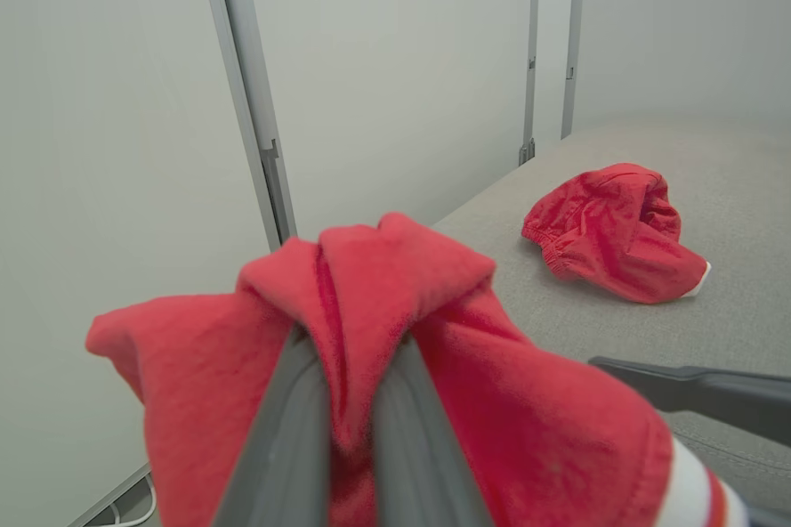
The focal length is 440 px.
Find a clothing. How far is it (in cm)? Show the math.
Position in the image: (603, 224)
Edges: (577, 176), (642, 302)
Span in the image = √((642 - 577)² + (302 - 176)²) = 142 px
Physical span ≈ 15.5 cm
Distance = focal length × physical span / span in the image = 440 × 15.5 / 142 = 48.0 cm
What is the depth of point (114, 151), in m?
0.568
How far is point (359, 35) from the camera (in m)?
0.845
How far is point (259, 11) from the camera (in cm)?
68.1
